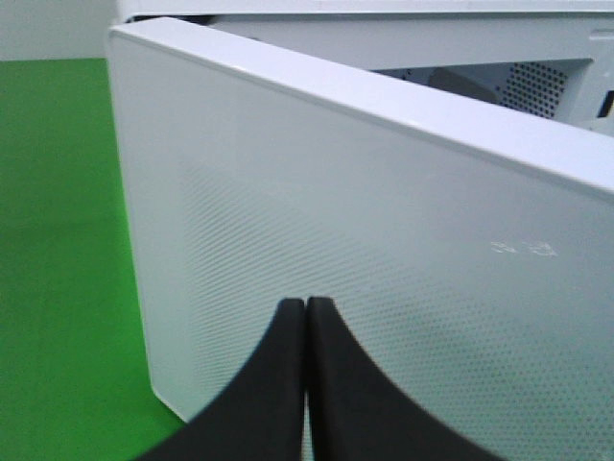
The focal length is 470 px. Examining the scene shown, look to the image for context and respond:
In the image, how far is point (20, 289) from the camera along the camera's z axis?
1.409 ft

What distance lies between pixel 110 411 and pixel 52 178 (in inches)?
14.44

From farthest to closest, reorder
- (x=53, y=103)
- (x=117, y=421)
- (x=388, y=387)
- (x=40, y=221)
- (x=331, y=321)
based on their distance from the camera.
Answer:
1. (x=53, y=103)
2. (x=40, y=221)
3. (x=117, y=421)
4. (x=331, y=321)
5. (x=388, y=387)

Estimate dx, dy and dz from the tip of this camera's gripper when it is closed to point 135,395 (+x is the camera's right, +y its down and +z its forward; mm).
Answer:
(-121, 101, 222)

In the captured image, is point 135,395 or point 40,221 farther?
point 40,221

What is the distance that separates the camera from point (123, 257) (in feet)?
1.55

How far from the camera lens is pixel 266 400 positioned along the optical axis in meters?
0.07

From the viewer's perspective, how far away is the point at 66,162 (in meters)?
0.63

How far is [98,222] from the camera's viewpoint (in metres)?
0.52

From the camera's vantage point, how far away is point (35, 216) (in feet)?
1.73

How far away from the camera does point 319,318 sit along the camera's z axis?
0.341ft

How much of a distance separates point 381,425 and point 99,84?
944mm

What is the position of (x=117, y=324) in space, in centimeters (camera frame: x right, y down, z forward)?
(-15.6, 9.5, 39.7)

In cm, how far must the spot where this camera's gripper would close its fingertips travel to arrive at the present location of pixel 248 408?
5.0

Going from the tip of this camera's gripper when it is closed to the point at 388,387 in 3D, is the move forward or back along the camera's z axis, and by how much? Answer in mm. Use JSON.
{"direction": "back", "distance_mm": 42}

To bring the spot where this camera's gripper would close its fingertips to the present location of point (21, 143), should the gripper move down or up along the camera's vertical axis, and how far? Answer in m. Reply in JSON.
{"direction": "up", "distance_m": 0.124}

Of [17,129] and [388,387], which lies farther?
[17,129]

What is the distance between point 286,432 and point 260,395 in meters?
0.01

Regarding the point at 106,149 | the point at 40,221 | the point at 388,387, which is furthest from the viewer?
the point at 106,149

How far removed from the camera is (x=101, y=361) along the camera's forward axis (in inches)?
14.38

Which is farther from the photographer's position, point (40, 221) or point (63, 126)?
point (63, 126)

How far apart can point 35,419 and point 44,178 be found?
0.35 meters

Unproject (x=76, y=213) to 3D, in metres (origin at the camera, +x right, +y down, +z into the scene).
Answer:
(-0.256, 0.005, 0.533)

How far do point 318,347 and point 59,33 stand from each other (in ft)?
3.03

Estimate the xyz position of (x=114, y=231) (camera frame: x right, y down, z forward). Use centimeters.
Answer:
(-20.3, 2.4, 50.6)

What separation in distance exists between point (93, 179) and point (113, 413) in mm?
347

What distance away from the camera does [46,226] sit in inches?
20.11
